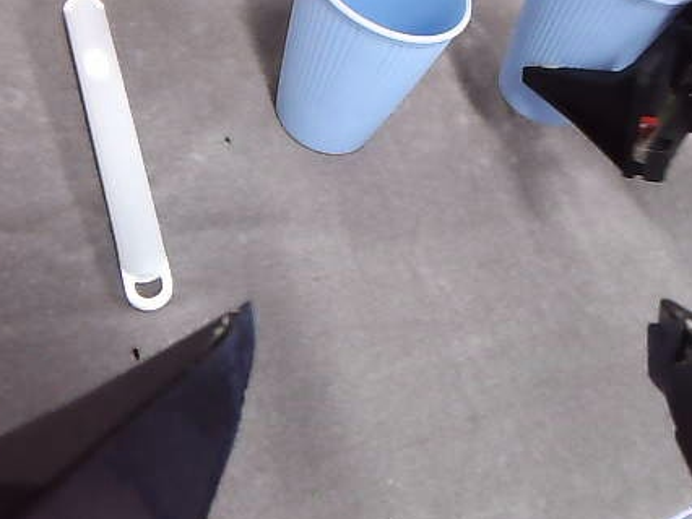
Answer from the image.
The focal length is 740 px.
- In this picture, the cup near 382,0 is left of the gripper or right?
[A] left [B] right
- A
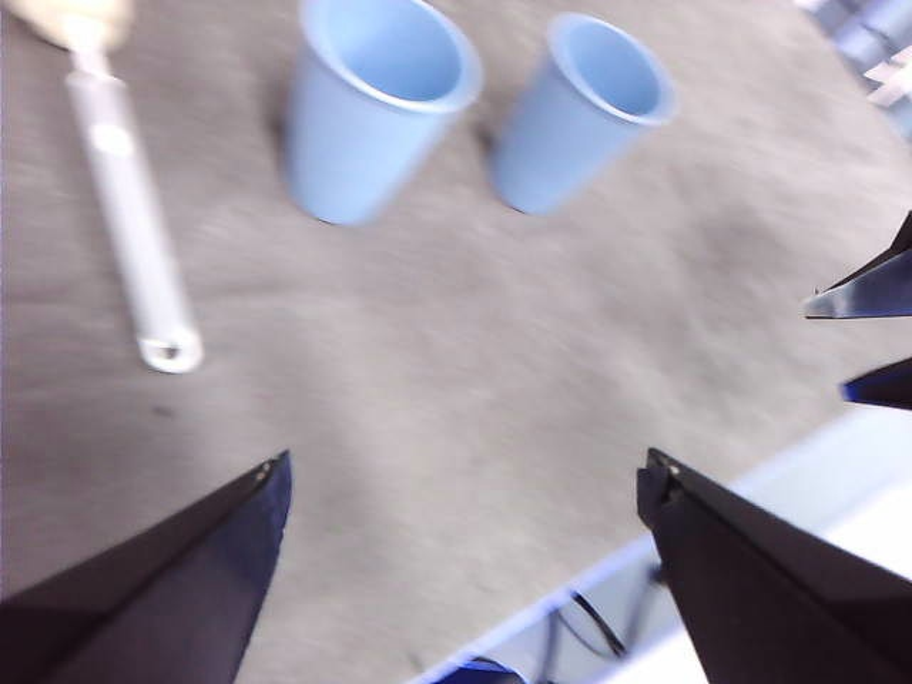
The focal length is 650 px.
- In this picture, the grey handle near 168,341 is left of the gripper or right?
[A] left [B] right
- A
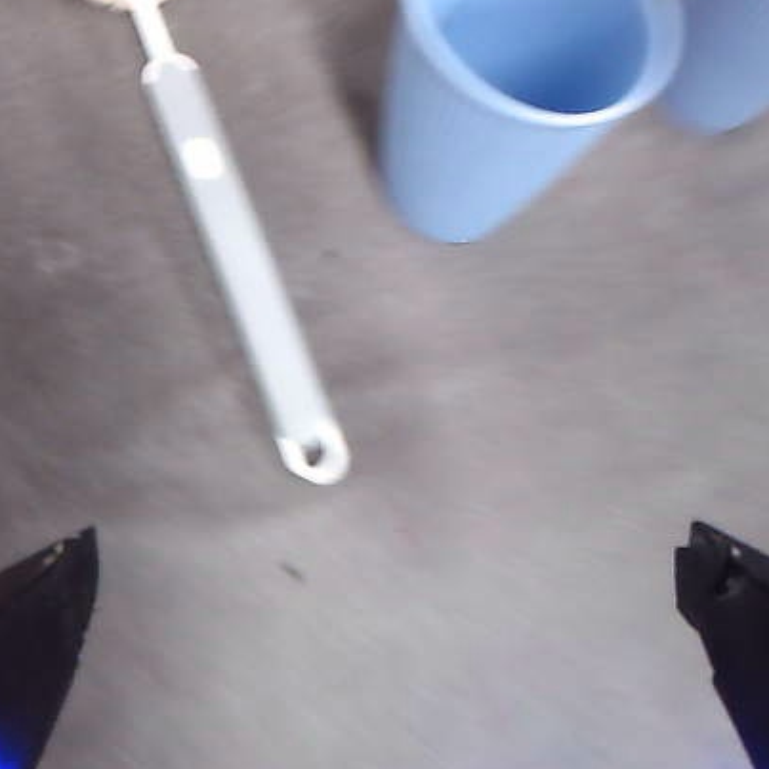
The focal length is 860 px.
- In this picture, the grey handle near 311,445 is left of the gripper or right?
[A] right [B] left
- B
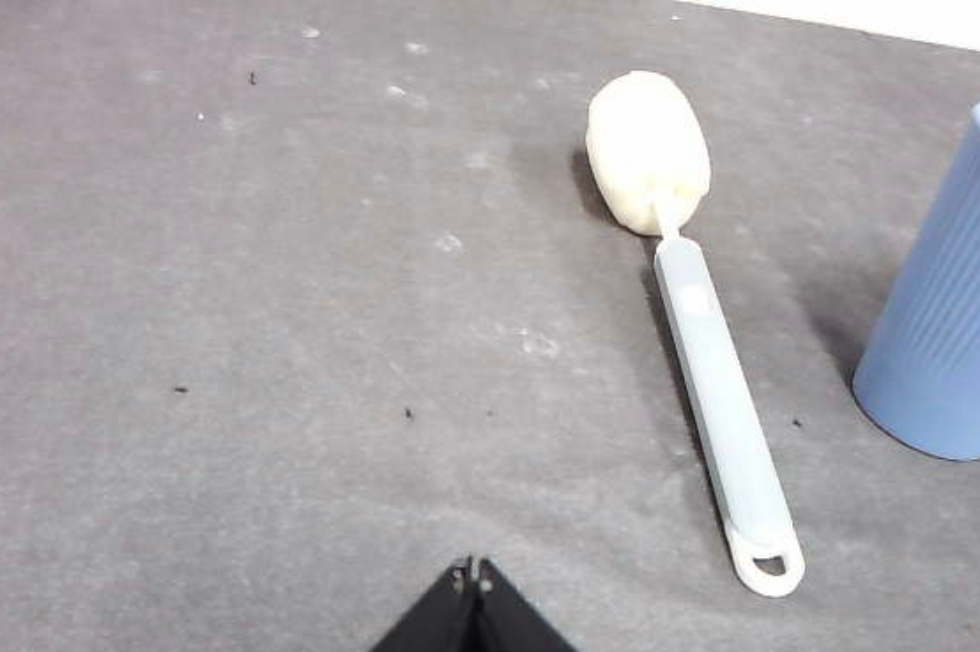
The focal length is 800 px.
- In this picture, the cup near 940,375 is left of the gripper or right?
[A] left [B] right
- B
